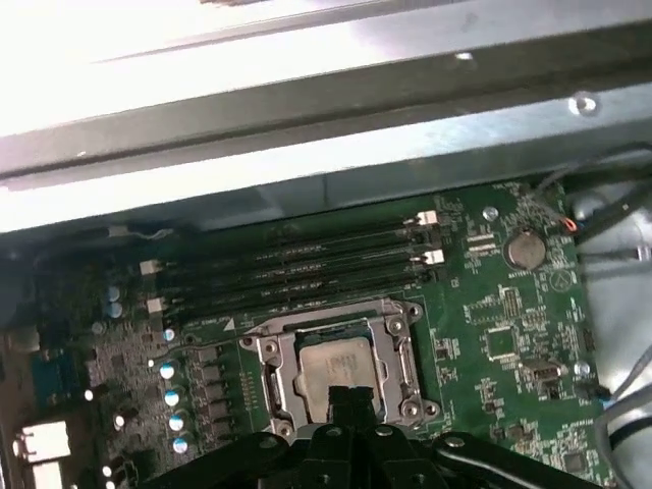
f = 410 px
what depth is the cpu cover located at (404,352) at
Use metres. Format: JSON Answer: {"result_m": 0.22}
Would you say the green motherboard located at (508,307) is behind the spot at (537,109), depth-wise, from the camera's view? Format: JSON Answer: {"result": true}
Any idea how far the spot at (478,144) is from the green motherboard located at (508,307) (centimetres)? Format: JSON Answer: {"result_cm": 17}
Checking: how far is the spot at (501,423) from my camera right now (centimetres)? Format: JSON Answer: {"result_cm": 23}
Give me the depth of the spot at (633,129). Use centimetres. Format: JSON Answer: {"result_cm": 15}
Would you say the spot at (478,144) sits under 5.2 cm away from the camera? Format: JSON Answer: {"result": false}
